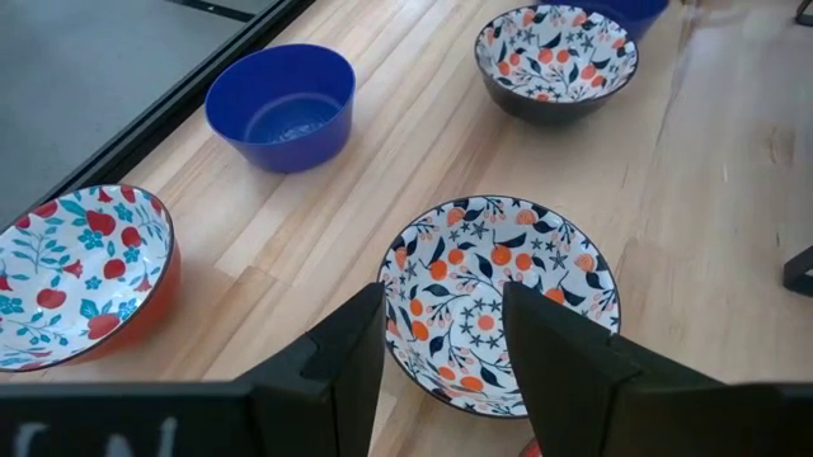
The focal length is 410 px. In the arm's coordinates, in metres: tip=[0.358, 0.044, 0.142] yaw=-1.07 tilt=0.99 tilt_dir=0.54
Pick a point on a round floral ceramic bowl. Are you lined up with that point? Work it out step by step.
Round floral ceramic bowl: pixel (487, 240)
Where the gripper would land if lowered vertically: (443, 397)
Gap right in the picture ≈ 0.031 m
Gap up in the picture ≈ 0.098 m
Picture right, in the arm's axes = (cos(yaw), sin(yaw)) = (cos(-1.07), sin(-1.07)) = (0.480, -0.877)
Picture up, in the arm's axes = (-sin(yaw), cos(yaw)) = (0.877, 0.480)
Move = gap right × picture right + gap up × picture up = 0.031 × (0.480, -0.877) + 0.098 × (0.877, 0.480) = (0.101, 0.020) m
Goal = tip + move = (0.358, 0.044) + (0.101, 0.020) = (0.459, 0.064) m
Distance to move = √(0.101² + 0.020²) = 0.103 m
Lined up (within 0.02 m)? 0.103 ≥ 0.02, so no
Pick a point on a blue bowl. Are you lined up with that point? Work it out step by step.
Blue bowl: pixel (281, 95)
Where the gripper would land if lowered vertically: (443, 397)
Gap right in the picture ≈ -0.135 m
Gap up in the picture ≈ 0.272 m
Picture right, in the arm's axes = (cos(yaw), sin(yaw)) = (cos(-1.07), sin(-1.07)) = (0.480, -0.877)
Picture up, in the arm's axes = (-sin(yaw), cos(yaw)) = (0.877, 0.480)
Move = gap right × picture right + gap up × picture up = -0.135 × (0.480, -0.877) + 0.272 × (0.877, 0.480) = (0.174, 0.249) m
Goal = tip + move = (0.358, 0.044) + (0.174, 0.249) = (0.532, 0.293) m
Distance to move = √(0.174² + 0.249²) = 0.304 m
Lined up (within 0.02 m)? 0.304 ≥ 0.02, so no
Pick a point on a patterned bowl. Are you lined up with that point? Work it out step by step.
Patterned bowl: pixel (554, 52)
Where the gripper would land if lowered vertically: (443, 397)
Gap right in the picture ≈ 0.108 m
Gap up in the picture ≈ 0.286 m
Picture right, in the arm's axes = (cos(yaw), sin(yaw)) = (cos(-1.07), sin(-1.07)) = (0.480, -0.877)
Picture up, in the arm's axes = (-sin(yaw), cos(yaw)) = (0.877, 0.480)
Move = gap right × picture right + gap up × picture up = 0.108 × (0.480, -0.877) + 0.286 × (0.877, 0.480) = (0.303, 0.043) m
Goal = tip + move = (0.358, 0.044) + (0.303, 0.043) = (0.661, 0.087) m
Distance to move = √(0.303² + 0.043²) = 0.306 m
Lined up (within 0.02 m)? 0.306 ≥ 0.02, so no
